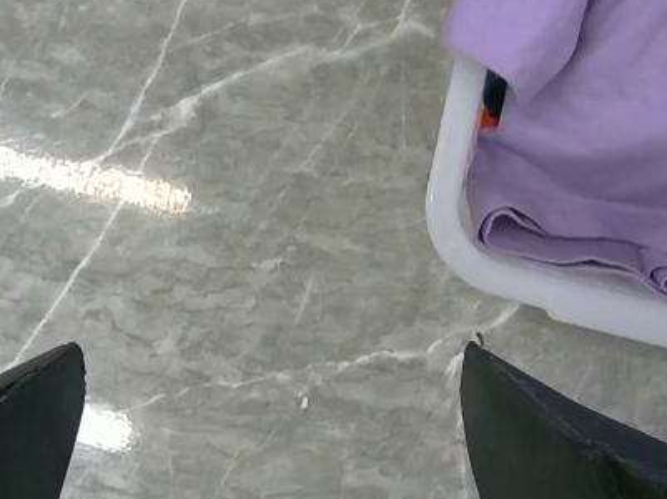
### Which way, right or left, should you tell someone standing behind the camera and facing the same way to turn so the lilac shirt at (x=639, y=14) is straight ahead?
right

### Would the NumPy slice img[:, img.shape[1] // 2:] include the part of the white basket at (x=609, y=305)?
yes

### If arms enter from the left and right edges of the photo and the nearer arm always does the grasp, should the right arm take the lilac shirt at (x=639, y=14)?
yes

